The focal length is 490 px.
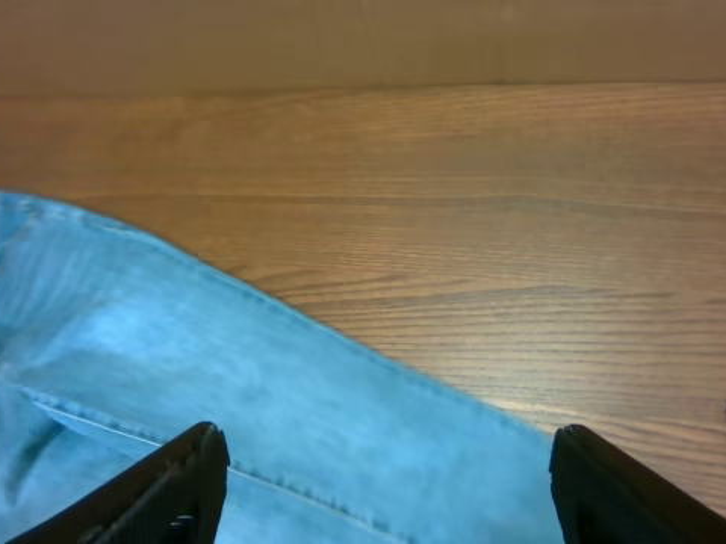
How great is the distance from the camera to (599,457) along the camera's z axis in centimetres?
7.4

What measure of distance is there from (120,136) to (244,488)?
1.700ft

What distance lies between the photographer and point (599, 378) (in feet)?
1.454

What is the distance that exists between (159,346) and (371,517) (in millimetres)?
302

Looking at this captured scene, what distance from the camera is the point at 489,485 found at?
435 mm

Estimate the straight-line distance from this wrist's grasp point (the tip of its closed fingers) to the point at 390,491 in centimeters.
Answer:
39.8

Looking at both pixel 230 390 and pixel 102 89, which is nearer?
pixel 230 390

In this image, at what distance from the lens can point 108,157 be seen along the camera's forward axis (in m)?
0.703

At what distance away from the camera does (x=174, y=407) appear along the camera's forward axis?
53.6 cm

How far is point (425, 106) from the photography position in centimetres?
60.3

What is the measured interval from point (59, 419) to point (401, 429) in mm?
379

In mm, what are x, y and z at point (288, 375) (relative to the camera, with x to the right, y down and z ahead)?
(-78, 108, 519)

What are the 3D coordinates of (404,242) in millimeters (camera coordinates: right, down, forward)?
(47, -33, 543)

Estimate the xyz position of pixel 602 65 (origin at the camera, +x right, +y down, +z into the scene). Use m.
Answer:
(0.269, -0.231, 0.532)

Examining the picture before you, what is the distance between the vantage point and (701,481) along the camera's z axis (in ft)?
1.297

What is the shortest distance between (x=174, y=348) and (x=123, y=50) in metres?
0.390

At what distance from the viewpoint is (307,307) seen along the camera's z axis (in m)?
0.543

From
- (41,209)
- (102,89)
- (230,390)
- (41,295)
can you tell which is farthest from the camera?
(102,89)

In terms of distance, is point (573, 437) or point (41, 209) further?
point (41, 209)

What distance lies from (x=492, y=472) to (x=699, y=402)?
19.3cm

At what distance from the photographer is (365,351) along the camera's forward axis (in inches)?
20.02

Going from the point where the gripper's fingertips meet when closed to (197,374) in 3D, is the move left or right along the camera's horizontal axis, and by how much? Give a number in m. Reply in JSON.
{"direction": "left", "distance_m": 0.185}

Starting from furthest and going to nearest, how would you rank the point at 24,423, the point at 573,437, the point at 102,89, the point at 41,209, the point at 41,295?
1. the point at 102,89
2. the point at 41,209
3. the point at 41,295
4. the point at 24,423
5. the point at 573,437

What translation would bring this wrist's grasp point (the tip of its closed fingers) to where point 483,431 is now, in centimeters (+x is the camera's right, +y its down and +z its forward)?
(10.8, 11.4, 35.8)

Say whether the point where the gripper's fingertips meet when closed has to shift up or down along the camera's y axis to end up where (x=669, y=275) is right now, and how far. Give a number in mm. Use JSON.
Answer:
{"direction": "up", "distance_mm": 31}

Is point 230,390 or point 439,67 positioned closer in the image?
point 230,390

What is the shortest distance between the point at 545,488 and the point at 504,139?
370 millimetres
